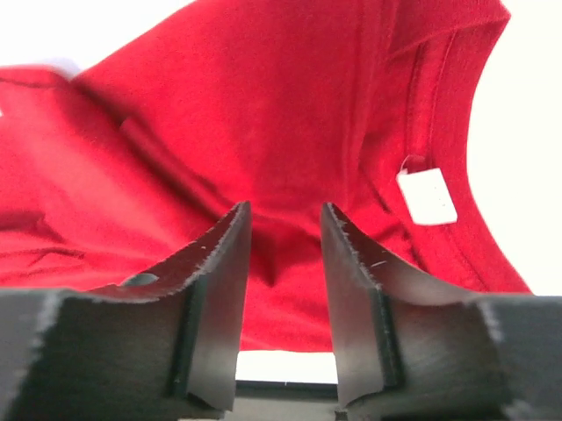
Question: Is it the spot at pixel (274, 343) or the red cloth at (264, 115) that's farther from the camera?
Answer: I'd go with the spot at pixel (274, 343).

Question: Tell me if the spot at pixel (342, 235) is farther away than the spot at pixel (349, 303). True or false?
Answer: True.

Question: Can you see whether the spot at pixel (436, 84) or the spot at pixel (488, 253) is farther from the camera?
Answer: The spot at pixel (488, 253), I'd say.

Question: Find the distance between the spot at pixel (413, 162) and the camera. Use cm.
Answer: I'd say 15.4 cm.

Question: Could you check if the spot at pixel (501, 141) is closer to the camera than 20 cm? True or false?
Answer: True.

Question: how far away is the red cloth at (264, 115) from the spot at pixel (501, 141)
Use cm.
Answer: Around 10.1 cm.

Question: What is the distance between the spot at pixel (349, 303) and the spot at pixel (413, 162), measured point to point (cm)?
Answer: About 9.3 cm.

